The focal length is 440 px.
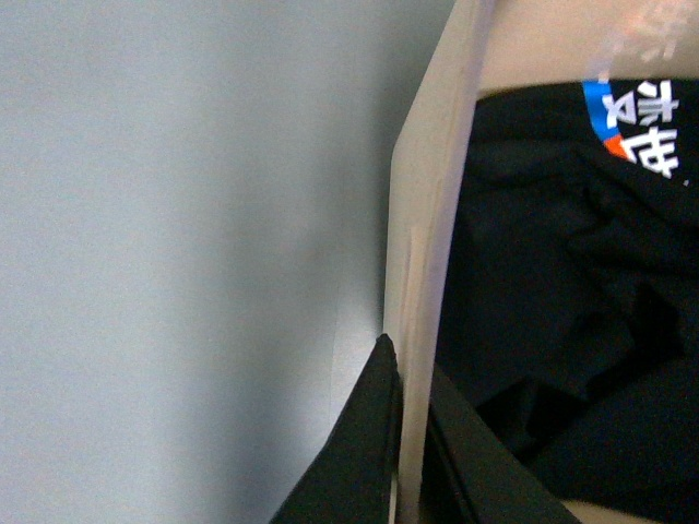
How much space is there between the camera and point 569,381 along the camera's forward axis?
0.250 metres

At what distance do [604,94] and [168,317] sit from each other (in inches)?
12.32

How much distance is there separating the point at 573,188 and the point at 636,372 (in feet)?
0.377

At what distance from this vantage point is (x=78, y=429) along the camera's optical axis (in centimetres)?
31.1

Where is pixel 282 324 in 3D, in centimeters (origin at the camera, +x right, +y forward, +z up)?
(-4.7, 30.8, -4.0)

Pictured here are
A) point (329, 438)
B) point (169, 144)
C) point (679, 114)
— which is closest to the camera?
point (329, 438)

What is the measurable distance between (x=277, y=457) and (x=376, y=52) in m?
0.291

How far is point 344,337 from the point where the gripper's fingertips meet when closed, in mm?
207

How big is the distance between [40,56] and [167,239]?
6.28 inches

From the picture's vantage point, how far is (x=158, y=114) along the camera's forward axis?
1.005 ft

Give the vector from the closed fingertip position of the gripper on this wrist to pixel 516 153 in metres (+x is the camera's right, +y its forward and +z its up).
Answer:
(0.087, 0.150, 0.085)

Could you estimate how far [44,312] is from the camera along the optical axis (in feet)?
1.022

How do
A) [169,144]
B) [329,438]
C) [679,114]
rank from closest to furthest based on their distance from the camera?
[329,438], [679,114], [169,144]

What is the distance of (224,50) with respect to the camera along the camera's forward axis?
0.992 feet

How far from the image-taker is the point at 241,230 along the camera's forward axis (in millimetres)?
306

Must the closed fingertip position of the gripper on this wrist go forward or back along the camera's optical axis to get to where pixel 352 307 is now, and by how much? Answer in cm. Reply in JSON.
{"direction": "forward", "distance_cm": 20.3}

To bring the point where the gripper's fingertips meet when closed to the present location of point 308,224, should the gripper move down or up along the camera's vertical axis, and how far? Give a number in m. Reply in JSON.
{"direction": "up", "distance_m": 0.049}

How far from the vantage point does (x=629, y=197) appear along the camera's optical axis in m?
0.257

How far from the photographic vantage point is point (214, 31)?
30.2cm

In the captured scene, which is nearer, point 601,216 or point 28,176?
point 601,216

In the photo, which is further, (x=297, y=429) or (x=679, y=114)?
(x=297, y=429)

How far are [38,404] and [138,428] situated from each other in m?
0.075

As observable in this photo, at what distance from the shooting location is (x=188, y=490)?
0.310 metres

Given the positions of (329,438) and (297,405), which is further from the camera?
(297,405)

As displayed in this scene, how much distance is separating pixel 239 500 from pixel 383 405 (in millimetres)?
289

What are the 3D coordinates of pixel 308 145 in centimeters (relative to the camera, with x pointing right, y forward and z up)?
(-2.8, 30.2, 8.5)

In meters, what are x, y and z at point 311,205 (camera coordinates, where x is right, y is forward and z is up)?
(-0.026, 0.303, 0.043)
